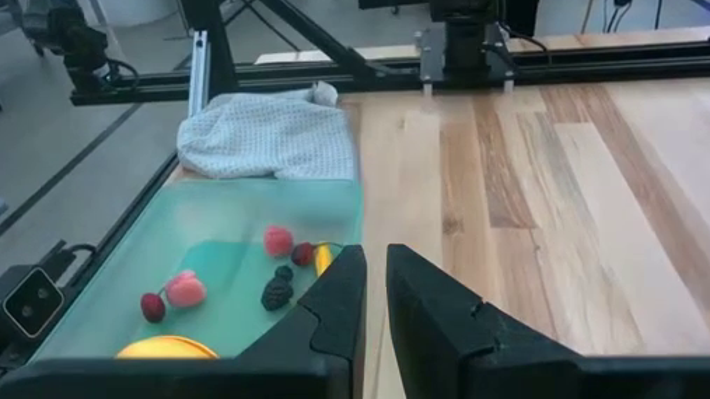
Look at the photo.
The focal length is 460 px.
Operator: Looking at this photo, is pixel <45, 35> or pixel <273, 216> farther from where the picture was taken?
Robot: pixel <45, 35>
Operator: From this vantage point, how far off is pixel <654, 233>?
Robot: 15.7in
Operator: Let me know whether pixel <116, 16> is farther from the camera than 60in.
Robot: yep
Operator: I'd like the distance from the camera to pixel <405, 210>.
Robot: 17.8in
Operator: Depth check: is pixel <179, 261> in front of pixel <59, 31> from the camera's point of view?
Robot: yep
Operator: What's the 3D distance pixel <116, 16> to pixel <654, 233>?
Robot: 172.1in
